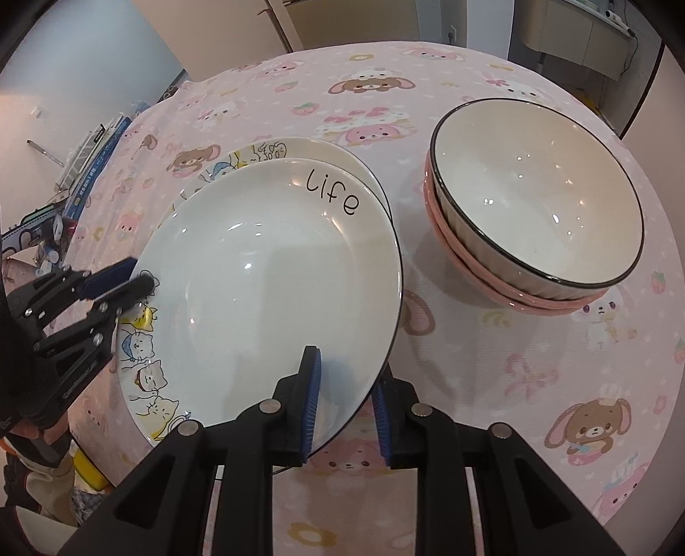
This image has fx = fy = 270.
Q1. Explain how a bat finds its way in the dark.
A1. Many bats use echolocation, making calls and listening for the echoes.

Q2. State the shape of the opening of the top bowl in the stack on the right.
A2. round

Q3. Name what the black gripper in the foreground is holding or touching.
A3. a white plate

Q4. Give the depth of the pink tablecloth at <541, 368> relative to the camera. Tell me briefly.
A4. Seen from the camera, the pink tablecloth at <541, 368> lies at a depth of 135 mm.

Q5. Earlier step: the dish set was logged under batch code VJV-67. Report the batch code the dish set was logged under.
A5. VJV-67

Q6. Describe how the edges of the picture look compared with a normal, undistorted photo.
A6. curved by wide-angle distortion

